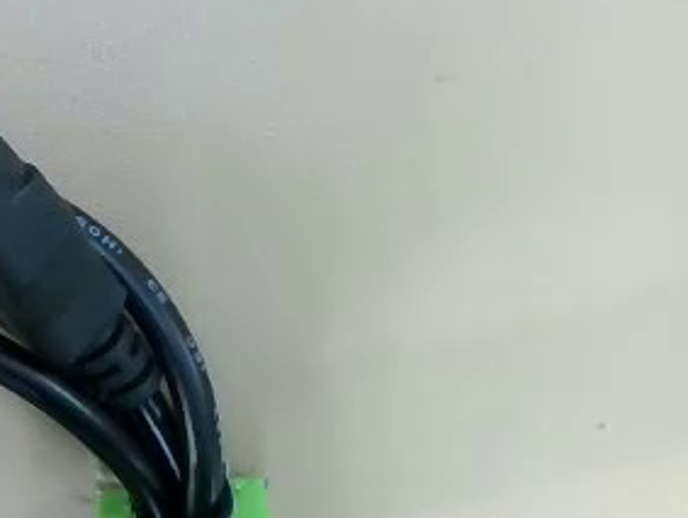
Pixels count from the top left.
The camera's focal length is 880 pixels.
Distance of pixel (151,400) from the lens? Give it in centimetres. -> Roughly 13.6 centimetres.
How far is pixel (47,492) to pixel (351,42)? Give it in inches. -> Roughly 3.7 inches.
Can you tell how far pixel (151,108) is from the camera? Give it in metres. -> Roughly 0.134 metres.
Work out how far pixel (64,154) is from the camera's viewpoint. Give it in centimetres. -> Roughly 13.3 centimetres.
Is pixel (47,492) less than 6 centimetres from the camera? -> Nope.
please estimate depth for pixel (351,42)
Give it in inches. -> Roughly 5.5 inches.
